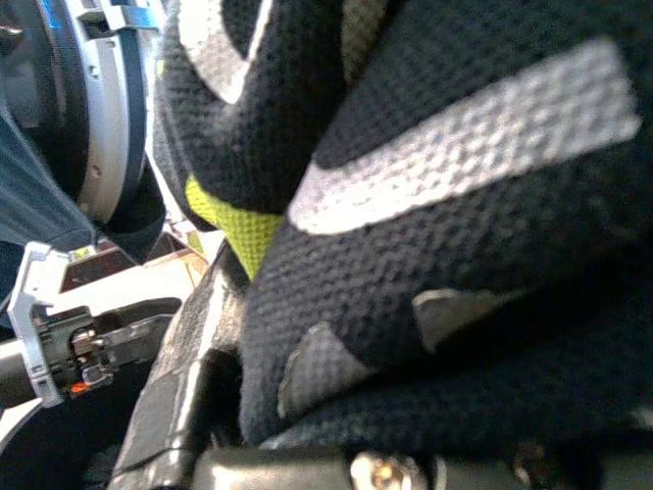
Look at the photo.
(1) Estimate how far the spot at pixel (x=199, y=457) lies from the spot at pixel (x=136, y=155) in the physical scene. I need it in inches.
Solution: Roughly 14.4 inches
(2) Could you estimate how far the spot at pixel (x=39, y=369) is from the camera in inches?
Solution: Roughly 10.8 inches
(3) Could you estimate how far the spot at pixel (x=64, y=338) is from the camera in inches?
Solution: Roughly 11.3 inches
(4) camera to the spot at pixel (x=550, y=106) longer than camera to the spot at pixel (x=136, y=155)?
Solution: No
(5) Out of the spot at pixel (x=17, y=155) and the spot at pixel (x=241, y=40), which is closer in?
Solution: The spot at pixel (x=241, y=40)
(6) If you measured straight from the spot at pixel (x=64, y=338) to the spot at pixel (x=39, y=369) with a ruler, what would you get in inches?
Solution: Roughly 0.9 inches
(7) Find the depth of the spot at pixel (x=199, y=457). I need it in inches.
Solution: Roughly 2.5 inches
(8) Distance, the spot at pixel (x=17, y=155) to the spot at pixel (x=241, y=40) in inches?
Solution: Roughly 14.0 inches
